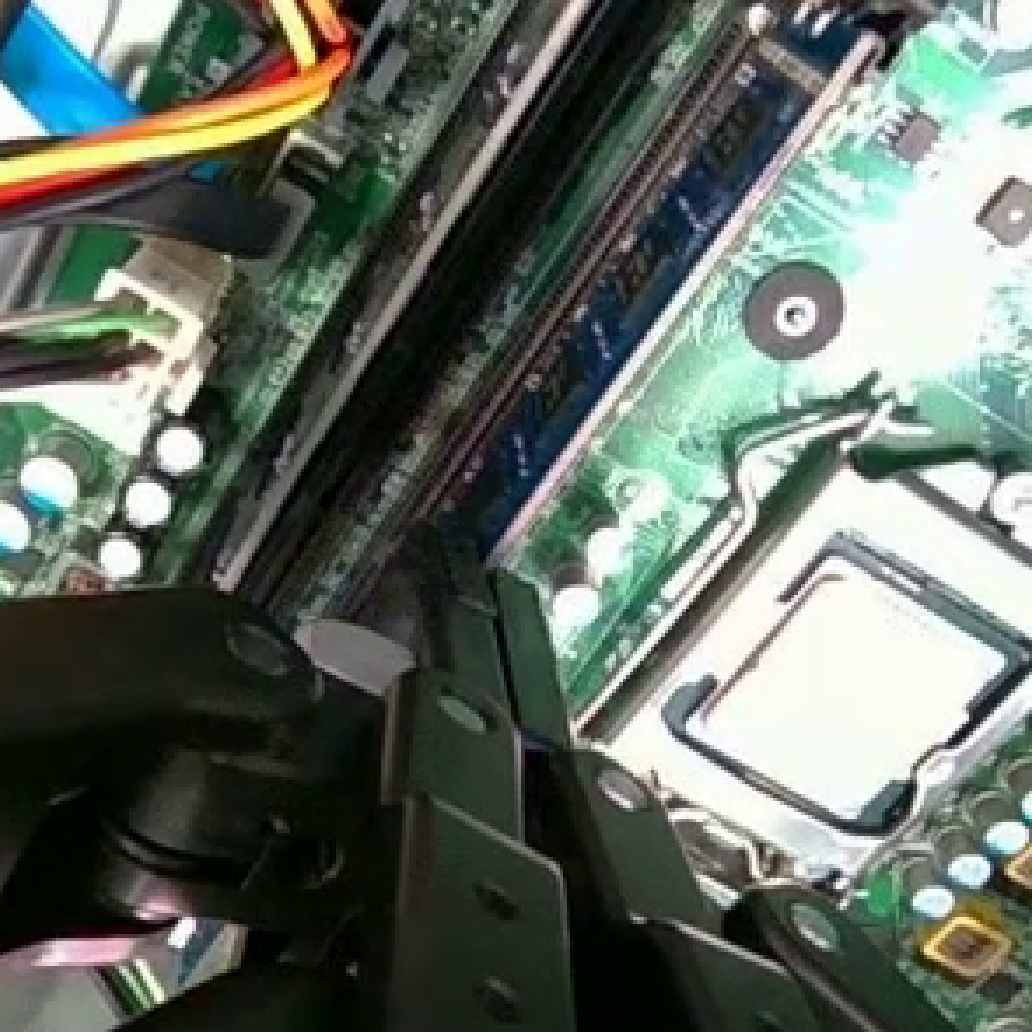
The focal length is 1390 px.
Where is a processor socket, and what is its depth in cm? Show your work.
Location: (869, 641)
Edge pixels: (733, 826), (968, 513)
Apparent size = sqrt((968 - 733)**2 + (826 - 513)**2) = 391 px
Actual size ~ 5.6 cm
Distance = focal length * actual size / apparent size = 1390 * 5.6 / 391 = 19.9 cm
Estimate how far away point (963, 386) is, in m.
0.17
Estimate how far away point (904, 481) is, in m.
0.18
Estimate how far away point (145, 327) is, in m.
0.15
